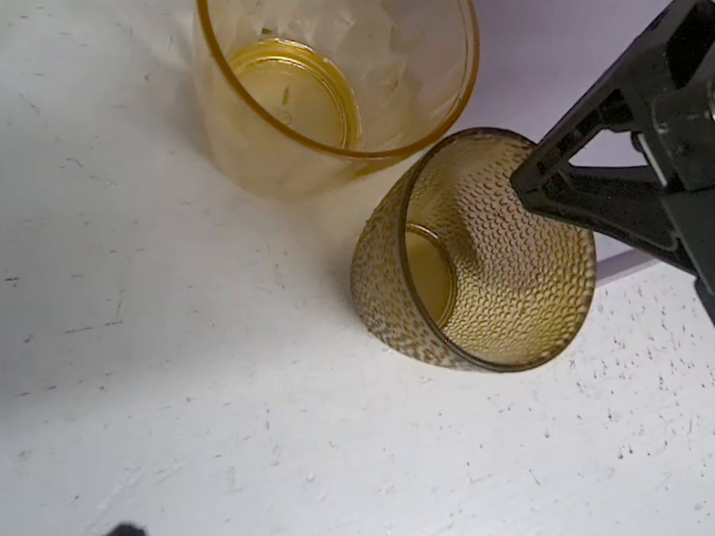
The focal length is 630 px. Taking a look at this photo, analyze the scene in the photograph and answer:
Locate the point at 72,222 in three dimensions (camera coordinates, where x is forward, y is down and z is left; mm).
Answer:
(235, -16, 95)

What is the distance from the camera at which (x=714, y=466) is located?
1.024ft

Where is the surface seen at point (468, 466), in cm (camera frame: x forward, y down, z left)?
(26.9, 7.5, -4.8)

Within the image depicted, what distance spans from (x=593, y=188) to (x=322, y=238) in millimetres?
111

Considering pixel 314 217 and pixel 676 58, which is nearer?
pixel 676 58

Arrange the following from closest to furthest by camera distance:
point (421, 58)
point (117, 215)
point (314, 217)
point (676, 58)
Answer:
point (676, 58) → point (421, 58) → point (117, 215) → point (314, 217)

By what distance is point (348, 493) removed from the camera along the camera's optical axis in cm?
25.2

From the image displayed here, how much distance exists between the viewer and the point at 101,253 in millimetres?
236

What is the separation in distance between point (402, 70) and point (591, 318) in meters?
0.15

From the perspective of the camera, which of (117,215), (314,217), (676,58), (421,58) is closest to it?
(676,58)

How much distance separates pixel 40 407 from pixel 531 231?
0.17m

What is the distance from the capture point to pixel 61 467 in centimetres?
22.4

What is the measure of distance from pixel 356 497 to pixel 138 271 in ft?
0.36

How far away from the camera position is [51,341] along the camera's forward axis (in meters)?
0.23

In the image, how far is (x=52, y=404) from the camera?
226mm

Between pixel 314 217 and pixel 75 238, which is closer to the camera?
pixel 75 238

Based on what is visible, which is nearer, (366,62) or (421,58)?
(421,58)

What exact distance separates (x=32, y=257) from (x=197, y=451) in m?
0.08

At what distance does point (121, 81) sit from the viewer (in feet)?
0.81

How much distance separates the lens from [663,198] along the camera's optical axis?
130 millimetres

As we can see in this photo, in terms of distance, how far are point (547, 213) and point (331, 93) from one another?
10.8 centimetres

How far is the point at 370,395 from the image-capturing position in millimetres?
260

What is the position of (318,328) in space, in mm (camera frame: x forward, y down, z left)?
(257, 21, 13)
